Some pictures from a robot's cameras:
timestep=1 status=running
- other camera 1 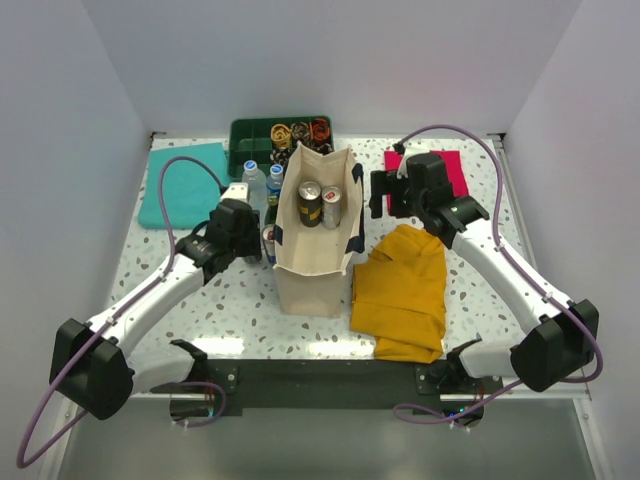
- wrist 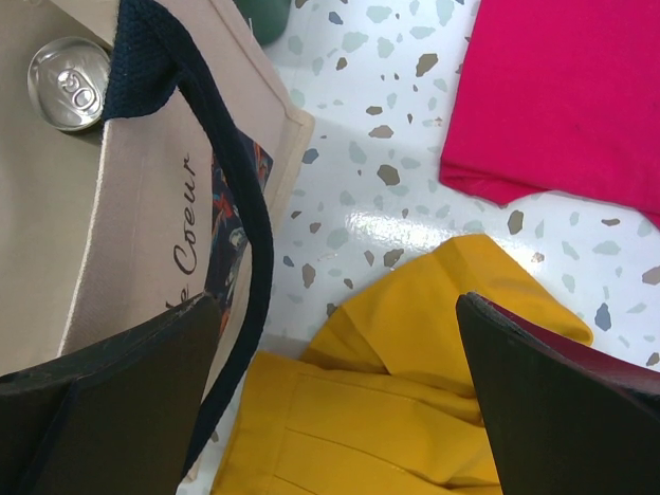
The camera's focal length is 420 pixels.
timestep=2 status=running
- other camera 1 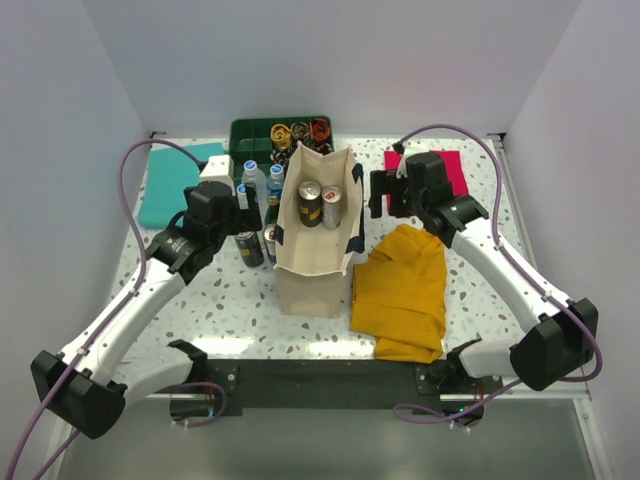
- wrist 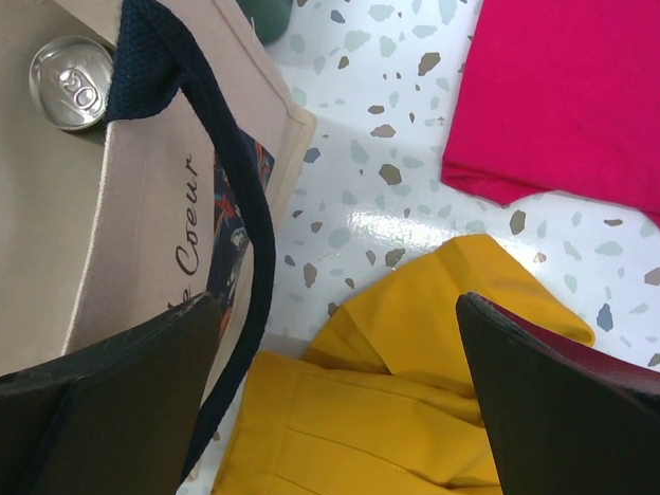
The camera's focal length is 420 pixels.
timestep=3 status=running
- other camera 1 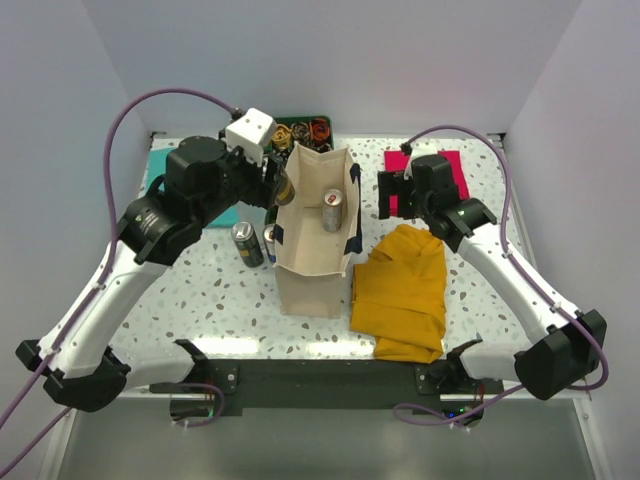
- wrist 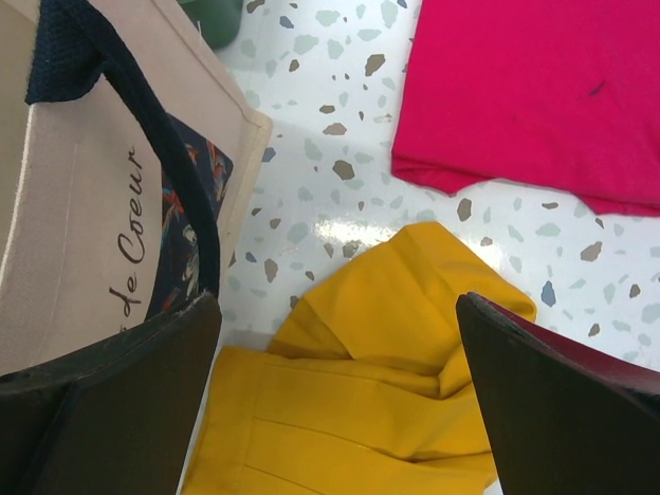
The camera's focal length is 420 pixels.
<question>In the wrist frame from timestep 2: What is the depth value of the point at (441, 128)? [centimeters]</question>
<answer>35.2 centimeters</answer>
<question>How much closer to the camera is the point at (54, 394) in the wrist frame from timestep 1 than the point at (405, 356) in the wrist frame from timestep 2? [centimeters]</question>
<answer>25.3 centimeters</answer>
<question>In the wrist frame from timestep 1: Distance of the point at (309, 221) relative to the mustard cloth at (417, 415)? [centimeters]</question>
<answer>17.8 centimeters</answer>
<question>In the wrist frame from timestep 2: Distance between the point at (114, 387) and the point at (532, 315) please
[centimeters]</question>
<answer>28.1 centimeters</answer>
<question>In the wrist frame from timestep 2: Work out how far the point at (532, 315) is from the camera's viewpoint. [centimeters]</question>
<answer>29.1 centimeters</answer>
